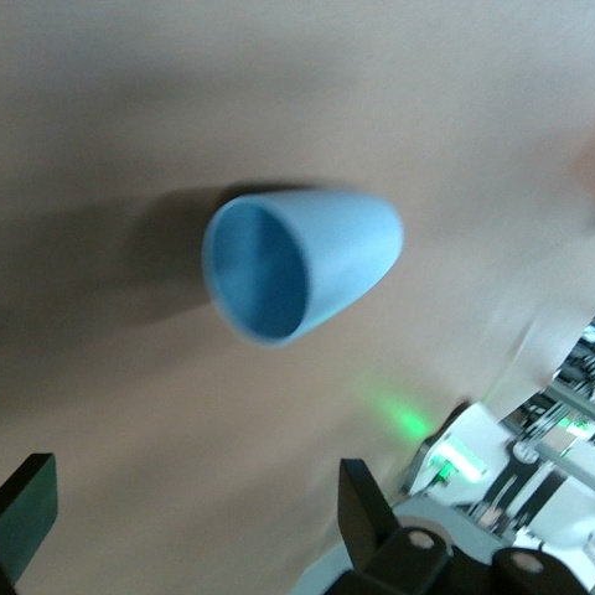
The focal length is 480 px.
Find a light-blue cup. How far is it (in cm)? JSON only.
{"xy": [330, 257], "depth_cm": 23.8}
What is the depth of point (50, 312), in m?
0.238
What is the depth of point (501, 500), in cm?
91.6
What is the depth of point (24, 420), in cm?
26.4
